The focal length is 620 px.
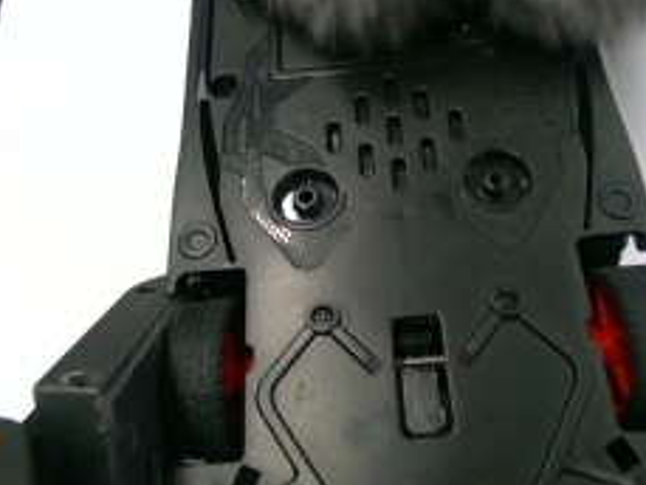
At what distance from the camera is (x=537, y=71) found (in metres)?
0.09

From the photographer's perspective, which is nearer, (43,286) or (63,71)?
(43,286)

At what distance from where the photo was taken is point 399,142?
83 mm

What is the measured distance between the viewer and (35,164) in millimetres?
138

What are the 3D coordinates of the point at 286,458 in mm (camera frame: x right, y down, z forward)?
(-4, 24, 68)

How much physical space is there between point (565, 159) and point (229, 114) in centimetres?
4.6

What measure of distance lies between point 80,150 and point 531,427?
0.11 metres

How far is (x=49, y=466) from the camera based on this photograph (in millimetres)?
63

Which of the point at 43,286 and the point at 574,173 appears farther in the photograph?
the point at 43,286

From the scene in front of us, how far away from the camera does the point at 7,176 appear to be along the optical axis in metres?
0.14

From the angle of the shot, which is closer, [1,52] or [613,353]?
[613,353]

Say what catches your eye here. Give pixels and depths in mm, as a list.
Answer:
- toy car (404,351): 74 mm

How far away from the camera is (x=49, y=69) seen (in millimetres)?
152

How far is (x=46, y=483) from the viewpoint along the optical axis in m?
0.06

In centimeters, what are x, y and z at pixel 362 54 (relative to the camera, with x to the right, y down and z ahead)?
(0.6, -2.7, 8.8)

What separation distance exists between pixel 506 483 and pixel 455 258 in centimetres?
2.7

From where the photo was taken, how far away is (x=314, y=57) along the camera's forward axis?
0.293ft

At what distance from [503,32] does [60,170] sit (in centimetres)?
9.8
